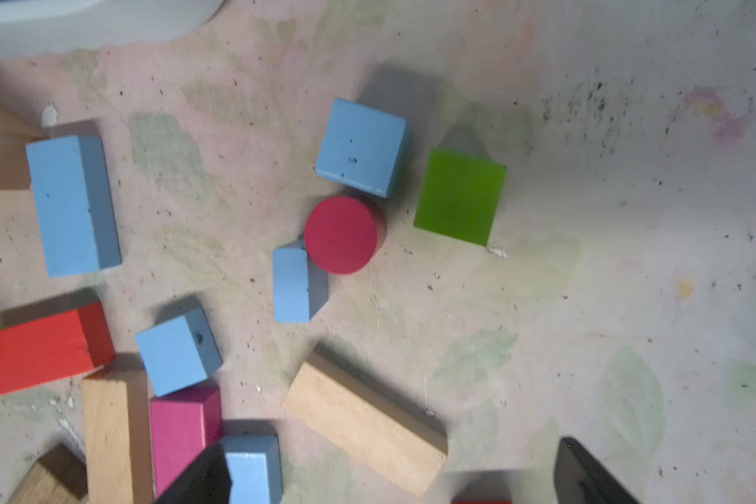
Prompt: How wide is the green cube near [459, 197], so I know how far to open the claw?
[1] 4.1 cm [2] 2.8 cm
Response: [2]

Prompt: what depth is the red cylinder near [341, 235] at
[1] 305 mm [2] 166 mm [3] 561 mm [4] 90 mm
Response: [2]

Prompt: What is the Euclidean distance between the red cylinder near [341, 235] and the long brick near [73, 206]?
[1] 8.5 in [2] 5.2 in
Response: [2]

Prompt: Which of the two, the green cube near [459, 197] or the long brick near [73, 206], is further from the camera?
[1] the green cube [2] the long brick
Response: [2]

